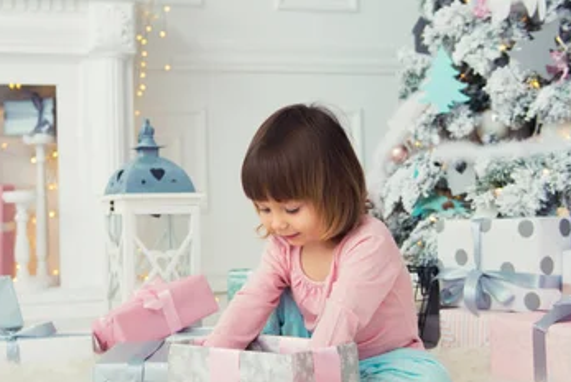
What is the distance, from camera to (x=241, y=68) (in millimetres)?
3614

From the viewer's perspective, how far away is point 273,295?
160 cm

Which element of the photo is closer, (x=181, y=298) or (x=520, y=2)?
(x=181, y=298)

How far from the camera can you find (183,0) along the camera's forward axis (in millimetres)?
3546

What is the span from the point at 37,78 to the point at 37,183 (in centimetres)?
38

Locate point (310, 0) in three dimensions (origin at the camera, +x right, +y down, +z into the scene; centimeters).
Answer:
(10, -82, 376)

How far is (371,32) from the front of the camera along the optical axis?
386 centimetres

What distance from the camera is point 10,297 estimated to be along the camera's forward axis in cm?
209

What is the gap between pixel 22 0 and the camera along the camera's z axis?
299 centimetres

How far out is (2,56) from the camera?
3011mm

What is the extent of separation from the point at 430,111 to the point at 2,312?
1440 millimetres

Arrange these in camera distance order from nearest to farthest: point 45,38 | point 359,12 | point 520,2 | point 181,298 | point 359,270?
1. point 359,270
2. point 181,298
3. point 520,2
4. point 45,38
5. point 359,12

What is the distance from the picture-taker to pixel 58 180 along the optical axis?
10.1 ft

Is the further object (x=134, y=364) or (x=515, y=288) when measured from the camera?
(x=515, y=288)

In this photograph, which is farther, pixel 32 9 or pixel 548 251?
pixel 32 9

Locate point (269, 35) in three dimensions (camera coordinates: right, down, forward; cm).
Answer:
(-7, -66, 368)

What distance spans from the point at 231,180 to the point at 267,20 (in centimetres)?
70

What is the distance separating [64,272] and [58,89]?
662mm

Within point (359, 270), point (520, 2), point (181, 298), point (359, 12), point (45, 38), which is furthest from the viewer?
point (359, 12)

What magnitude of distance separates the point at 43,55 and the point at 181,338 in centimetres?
154

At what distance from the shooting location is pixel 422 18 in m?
3.16

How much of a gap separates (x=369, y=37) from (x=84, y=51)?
1344mm

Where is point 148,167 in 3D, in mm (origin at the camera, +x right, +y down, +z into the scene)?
(-374, -65, 2358)
